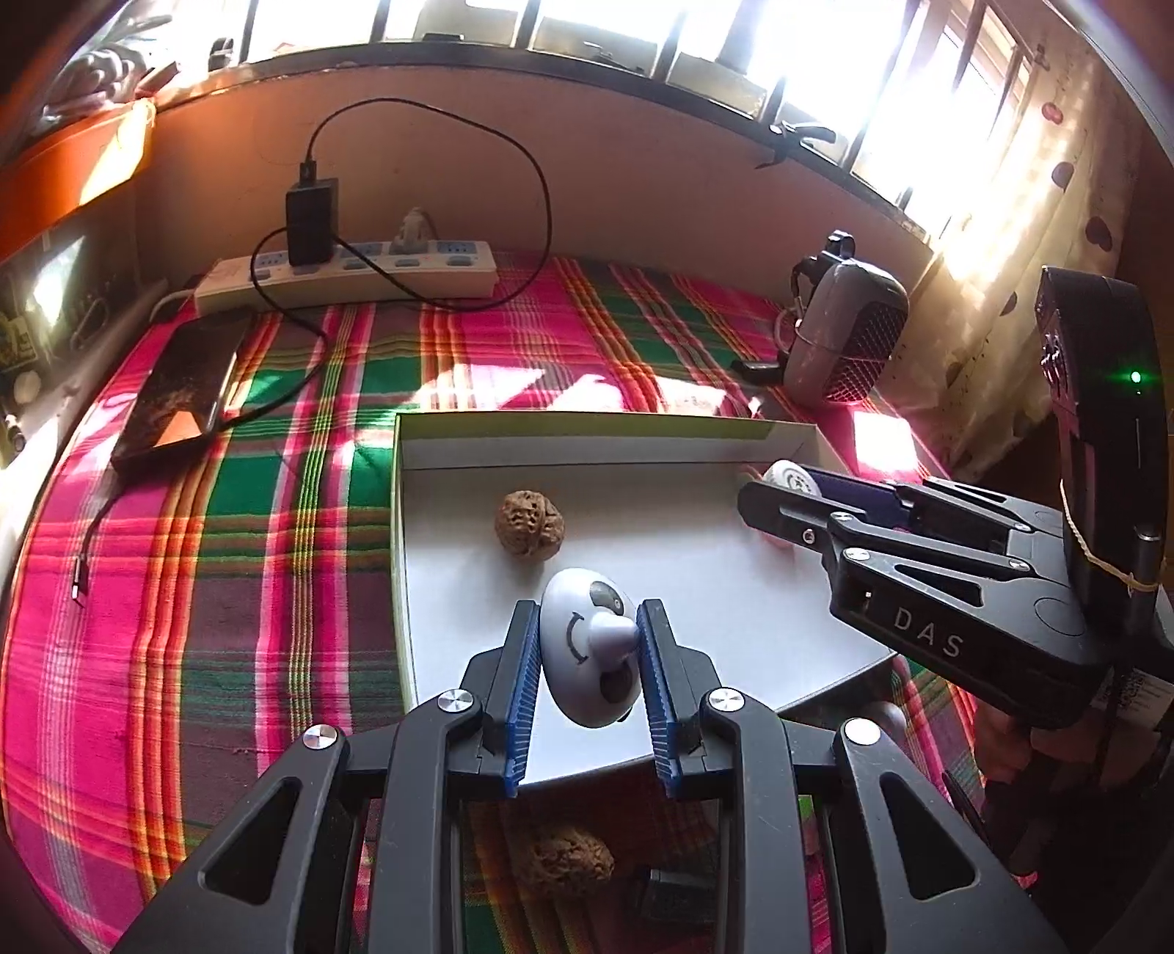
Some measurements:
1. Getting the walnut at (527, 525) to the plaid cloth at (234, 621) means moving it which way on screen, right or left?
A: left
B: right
A
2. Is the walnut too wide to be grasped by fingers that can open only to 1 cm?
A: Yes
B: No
A
